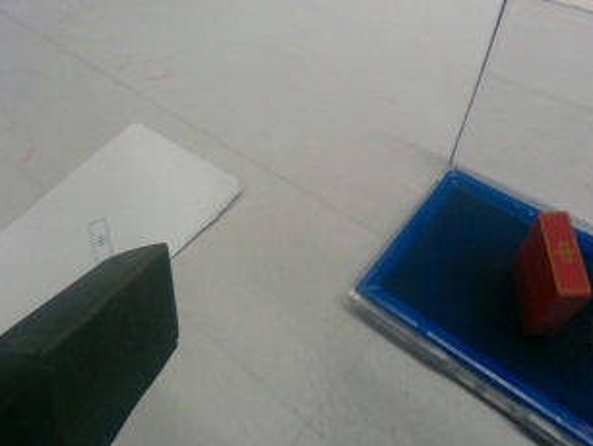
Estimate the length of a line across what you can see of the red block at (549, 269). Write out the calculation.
Actual size ≈ 4.2 cm
Edge pixels: (539, 215), (561, 326)
Size in pixels = √((561 − 539)² + (326 − 215)²) = 113 px
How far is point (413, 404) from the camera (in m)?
0.17
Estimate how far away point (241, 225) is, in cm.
23.3
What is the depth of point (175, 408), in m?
0.18
